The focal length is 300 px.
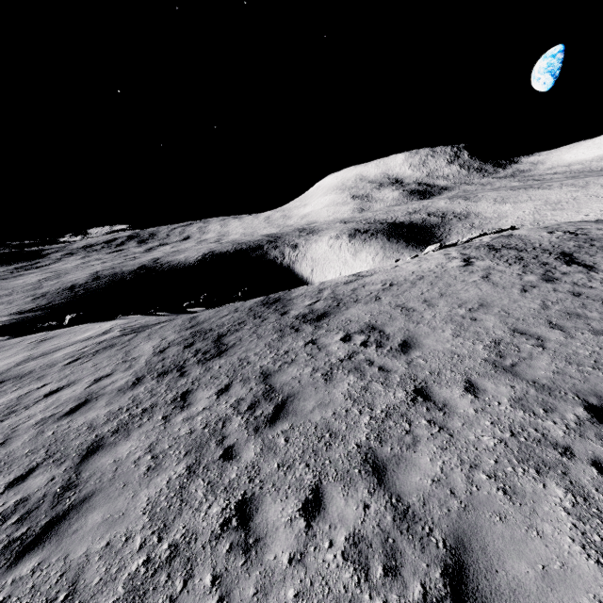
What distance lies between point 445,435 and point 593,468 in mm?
1894

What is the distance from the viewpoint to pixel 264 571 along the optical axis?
3660 millimetres

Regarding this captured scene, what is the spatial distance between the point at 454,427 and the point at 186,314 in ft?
55.7

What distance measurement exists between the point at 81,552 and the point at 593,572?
20.6 ft

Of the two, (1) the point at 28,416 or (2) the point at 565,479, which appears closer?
(2) the point at 565,479

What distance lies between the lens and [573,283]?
37.0ft

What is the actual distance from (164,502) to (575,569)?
536cm

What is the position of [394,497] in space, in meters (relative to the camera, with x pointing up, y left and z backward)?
(-2.80, -1.33, -4.32)

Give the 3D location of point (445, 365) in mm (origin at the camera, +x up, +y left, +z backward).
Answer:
(-1554, -3511, -7367)

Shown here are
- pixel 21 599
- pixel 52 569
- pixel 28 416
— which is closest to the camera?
pixel 21 599

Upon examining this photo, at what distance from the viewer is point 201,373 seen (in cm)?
895

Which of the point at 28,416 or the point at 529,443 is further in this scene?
the point at 28,416

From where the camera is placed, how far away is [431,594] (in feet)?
10.5

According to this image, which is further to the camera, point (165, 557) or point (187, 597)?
point (165, 557)

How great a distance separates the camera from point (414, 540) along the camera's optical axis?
373 centimetres

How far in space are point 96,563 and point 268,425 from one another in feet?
10.4

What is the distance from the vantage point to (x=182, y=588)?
362cm

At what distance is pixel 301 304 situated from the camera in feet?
46.3

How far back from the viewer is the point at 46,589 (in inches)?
151

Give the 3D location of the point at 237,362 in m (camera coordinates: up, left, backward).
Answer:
(-1.87, 1.96, -9.29)

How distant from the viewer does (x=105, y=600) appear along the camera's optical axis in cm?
361

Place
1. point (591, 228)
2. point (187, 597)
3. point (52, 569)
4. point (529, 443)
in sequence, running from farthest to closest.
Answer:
1. point (591, 228)
2. point (529, 443)
3. point (52, 569)
4. point (187, 597)

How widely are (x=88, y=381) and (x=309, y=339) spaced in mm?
7245
